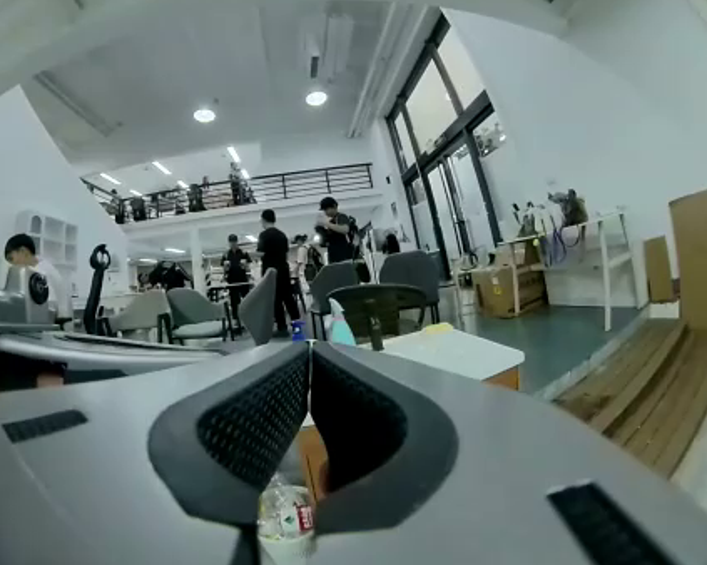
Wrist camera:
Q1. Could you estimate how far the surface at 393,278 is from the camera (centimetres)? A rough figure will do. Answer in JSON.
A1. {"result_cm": 183}

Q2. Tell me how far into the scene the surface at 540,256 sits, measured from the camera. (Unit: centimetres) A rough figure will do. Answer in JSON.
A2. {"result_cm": 236}

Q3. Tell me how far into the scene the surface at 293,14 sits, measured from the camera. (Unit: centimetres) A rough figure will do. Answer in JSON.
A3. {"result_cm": 268}

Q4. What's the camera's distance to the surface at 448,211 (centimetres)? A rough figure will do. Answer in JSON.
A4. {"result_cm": 442}

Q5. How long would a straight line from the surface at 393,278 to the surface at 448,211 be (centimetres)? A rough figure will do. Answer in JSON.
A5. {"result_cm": 322}

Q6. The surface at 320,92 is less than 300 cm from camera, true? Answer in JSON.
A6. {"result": false}

